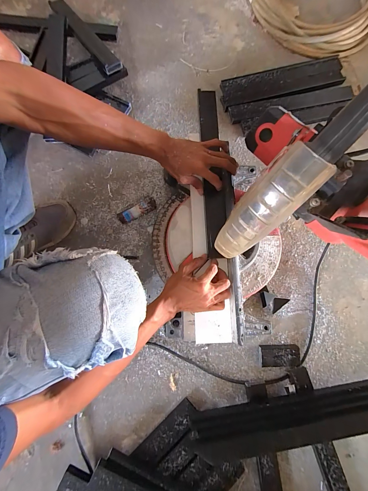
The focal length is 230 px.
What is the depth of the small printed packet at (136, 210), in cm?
61.2
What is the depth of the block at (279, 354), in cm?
55.3
